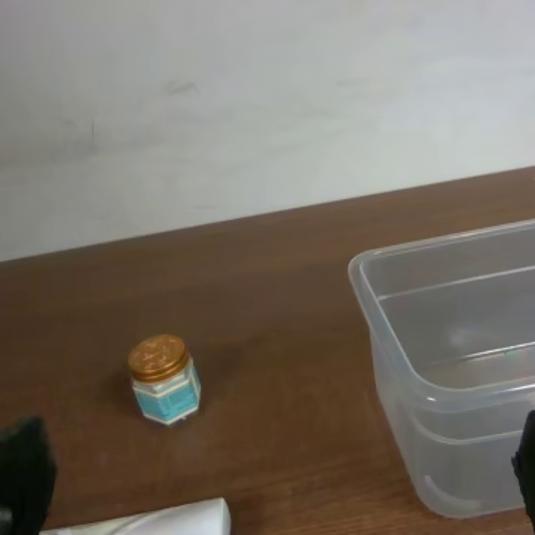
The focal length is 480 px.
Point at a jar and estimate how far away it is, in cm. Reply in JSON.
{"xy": [167, 388], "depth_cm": 31.5}
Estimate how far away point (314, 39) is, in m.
0.536
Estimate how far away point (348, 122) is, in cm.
58.4
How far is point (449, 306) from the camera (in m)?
0.327
